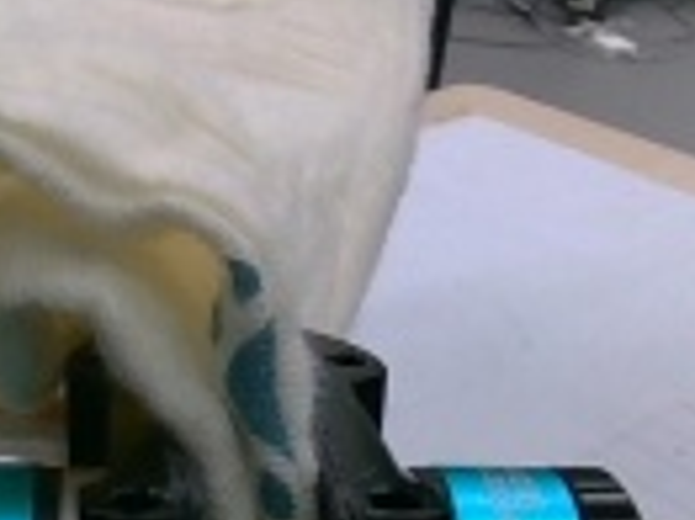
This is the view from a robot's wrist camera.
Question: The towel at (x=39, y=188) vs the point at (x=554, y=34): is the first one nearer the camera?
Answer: Yes

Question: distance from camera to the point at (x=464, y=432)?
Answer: 0.46 m

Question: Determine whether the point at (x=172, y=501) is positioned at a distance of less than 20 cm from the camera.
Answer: Yes

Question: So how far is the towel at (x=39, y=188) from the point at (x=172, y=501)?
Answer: 0.03 m

